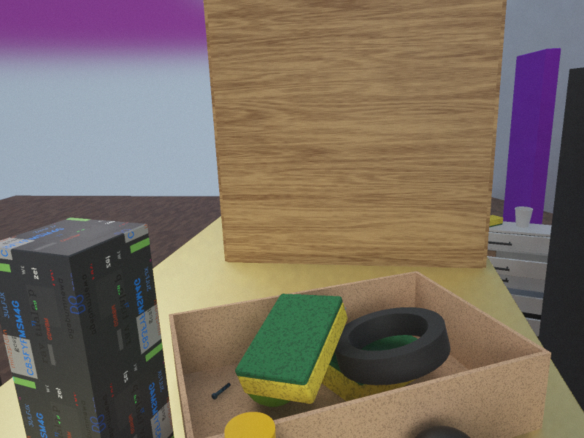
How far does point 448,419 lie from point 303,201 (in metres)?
0.472

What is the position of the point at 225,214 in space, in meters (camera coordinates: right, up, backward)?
(-0.119, 0.008, -0.816)

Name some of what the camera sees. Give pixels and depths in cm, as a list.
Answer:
- sponge (293, 347): 38.2 cm

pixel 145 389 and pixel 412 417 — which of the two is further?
pixel 412 417

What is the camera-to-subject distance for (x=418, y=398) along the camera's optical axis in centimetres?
35.0

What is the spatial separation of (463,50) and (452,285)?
1.157 ft

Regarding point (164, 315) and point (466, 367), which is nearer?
point (466, 367)

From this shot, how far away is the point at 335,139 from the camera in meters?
0.748

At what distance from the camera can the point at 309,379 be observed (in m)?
0.357

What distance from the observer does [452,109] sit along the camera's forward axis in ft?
2.316

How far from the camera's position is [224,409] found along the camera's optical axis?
44.0 centimetres

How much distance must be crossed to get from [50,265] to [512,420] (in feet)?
1.244

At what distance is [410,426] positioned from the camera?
355mm

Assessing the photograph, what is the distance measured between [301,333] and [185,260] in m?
0.506

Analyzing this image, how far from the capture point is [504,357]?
0.434m

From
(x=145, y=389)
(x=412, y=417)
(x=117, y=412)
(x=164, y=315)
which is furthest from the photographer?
(x=164, y=315)

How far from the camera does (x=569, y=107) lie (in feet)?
4.322

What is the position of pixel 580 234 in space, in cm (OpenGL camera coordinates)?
(77.4, -4.2, -122.9)
